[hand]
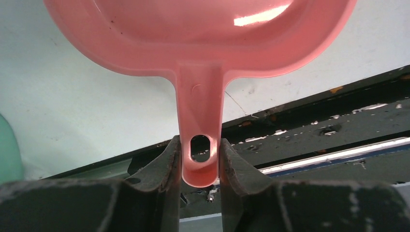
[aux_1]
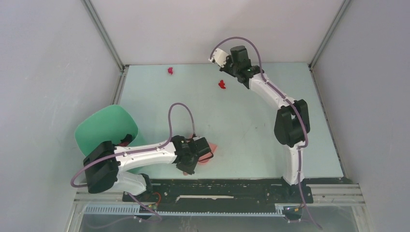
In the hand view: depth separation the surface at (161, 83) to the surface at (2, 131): 0.032 m
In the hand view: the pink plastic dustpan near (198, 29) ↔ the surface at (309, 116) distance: 0.126 m
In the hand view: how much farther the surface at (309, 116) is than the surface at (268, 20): 0.065 m
